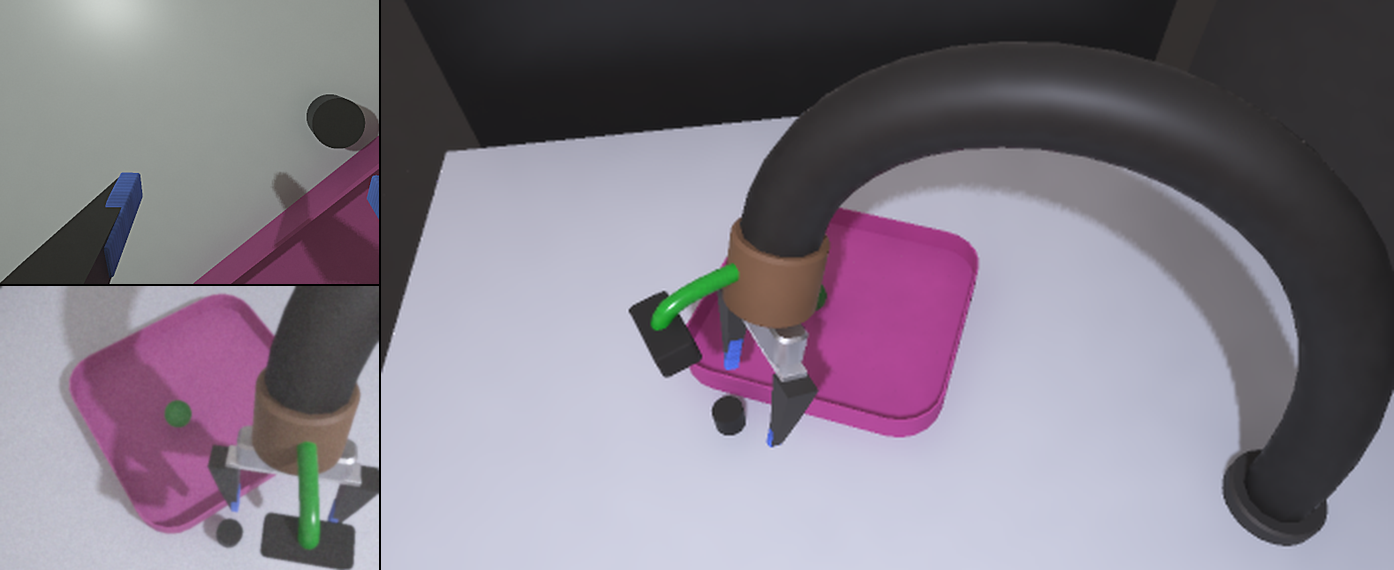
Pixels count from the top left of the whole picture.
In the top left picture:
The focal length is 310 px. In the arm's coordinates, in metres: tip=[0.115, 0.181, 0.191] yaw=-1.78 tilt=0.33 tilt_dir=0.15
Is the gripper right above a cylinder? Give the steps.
Cylinder: at (336, 121)
Spot straight below the gripper: (260, 134)
Offset right in the picture ≈ 0.046 m
Offset up in the picture ≈ 0.016 m
Picture right, in the arm's axes = (cos(yaw), sin(yaw)) = (cos(-1.78), sin(-1.78)) = (-0.208, -0.978)
Picture up, in the arm's axes = (-sin(yaw), cos(yaw)) = (0.978, -0.208)
Move = offset right * picture right + offset up * picture up = 0.046 * (-0.208, -0.978) + 0.016 * (0.978, -0.208) = (0.006, -0.048) m
New position = tip + move = (0.115, 0.181) + (0.006, -0.048) = (0.121, 0.133) m
Distance to move = sqrt(0.006^2 + (-0.048)^2) = 0.048 m
Lined up (within 0.02 m)? 0.048 >= 0.02, so no
